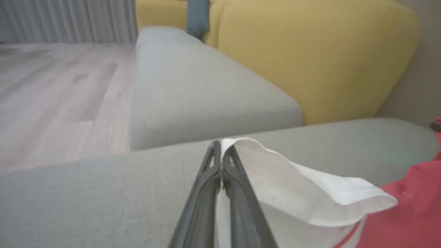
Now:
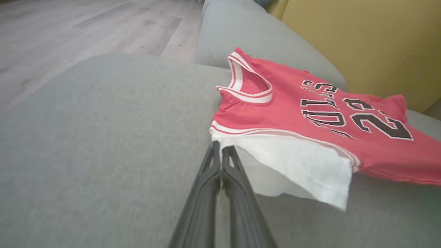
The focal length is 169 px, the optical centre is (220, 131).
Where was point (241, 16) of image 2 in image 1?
[174, 57]
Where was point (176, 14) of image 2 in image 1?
[110, 60]
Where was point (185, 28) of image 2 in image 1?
[122, 74]
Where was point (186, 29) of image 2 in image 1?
[123, 74]
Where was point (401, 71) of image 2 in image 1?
[350, 85]
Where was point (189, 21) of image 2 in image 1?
[126, 65]
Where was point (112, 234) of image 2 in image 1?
out of view
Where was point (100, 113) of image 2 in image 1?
out of view
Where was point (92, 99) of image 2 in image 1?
out of view
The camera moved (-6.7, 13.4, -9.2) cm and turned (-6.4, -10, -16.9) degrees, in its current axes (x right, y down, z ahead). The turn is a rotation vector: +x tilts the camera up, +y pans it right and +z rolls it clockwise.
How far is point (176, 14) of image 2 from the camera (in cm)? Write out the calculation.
Same point in image 1: (110, 60)
Lens distortion: small
Corrected for the turn = (110, 60) rotated by (6.4, 10, 16.9) degrees = (169, 19)
Parallax in x = 169 - 176 = -7 px, too small to triangulate
Depth ~ 208.8 cm
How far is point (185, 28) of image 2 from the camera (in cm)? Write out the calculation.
Same point in image 1: (122, 74)
Lens distortion: small
Corrected for the turn = (122, 74) rotated by (6.4, 10, 16.9) degrees = (176, 36)
Parallax in x = 176 - 185 = -9 px, too small to triangulate
Depth ~ 171.9 cm
